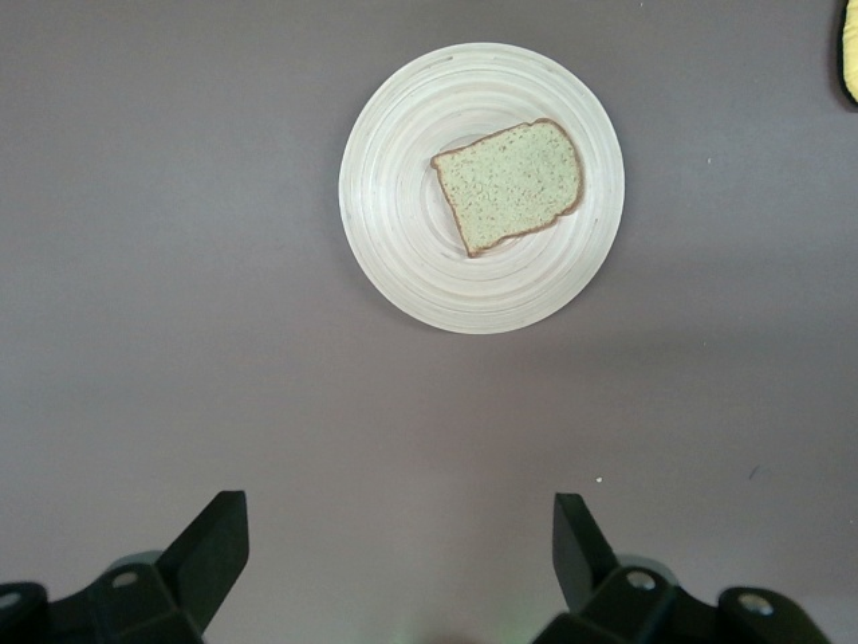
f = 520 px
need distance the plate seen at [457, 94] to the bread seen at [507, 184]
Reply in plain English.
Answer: Taking depth into account, the plate seen at [457, 94] and the bread seen at [507, 184] are 10.9 centimetres apart.
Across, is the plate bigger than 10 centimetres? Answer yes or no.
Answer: yes
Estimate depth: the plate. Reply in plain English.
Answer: The plate appears at a camera distance of 55.2 centimetres.
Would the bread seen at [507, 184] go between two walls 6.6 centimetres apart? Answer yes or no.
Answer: no
